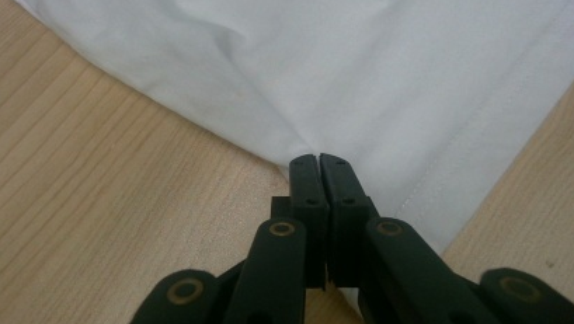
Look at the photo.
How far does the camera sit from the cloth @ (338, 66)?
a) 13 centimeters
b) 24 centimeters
a
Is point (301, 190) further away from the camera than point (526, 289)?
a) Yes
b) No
a
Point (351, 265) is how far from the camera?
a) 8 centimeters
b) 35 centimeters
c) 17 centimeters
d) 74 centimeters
a
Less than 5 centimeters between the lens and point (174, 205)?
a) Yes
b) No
b
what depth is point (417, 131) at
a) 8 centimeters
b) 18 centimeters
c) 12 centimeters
c
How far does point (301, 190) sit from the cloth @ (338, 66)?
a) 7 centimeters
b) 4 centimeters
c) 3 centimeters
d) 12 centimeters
a
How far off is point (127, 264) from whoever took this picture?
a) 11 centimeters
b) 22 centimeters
a
